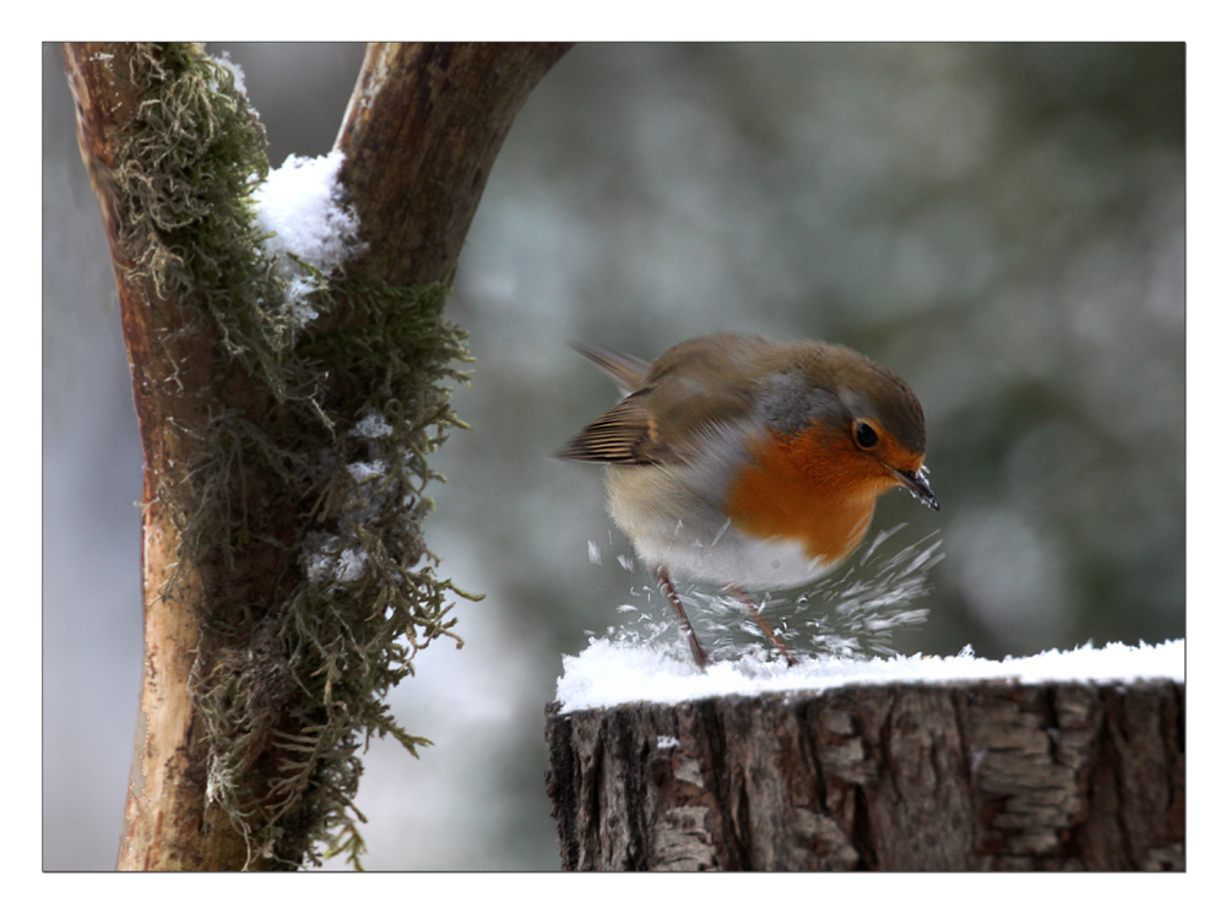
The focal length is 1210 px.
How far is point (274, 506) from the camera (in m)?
0.440
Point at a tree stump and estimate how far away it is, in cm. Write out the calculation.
Pixel: (879, 777)
Edges: (551, 787), (1183, 772)
Apparent size = √((1183 − 551)² + (787 − 772)²) = 632 px
Real size ≈ 18.5 cm
Depth = focal length × real size ÷ apparent size = 1210 × 18.5 ÷ 632 = 35.4 cm
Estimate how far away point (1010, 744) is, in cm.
34.4
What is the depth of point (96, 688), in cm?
44.3
